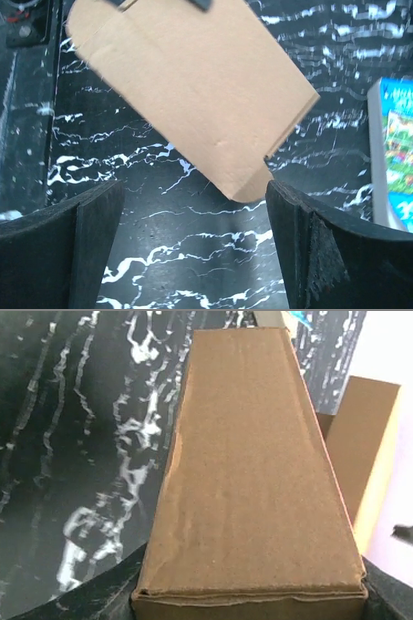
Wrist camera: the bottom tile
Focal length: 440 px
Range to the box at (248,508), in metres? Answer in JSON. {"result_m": 0.113}
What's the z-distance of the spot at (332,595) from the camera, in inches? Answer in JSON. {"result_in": 3.6}
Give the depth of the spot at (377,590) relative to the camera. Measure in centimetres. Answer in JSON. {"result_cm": 8.8}
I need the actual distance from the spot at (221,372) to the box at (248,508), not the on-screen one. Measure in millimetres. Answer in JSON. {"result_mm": 83}
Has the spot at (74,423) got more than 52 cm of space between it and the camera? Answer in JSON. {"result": false}
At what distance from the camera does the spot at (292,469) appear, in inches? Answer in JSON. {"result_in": 4.9}
